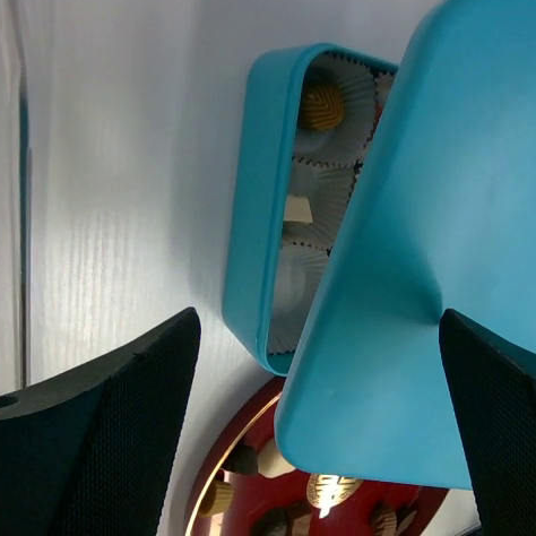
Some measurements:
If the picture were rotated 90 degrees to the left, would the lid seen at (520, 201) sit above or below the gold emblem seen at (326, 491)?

Above

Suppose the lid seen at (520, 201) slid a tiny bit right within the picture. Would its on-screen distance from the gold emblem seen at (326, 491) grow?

Yes

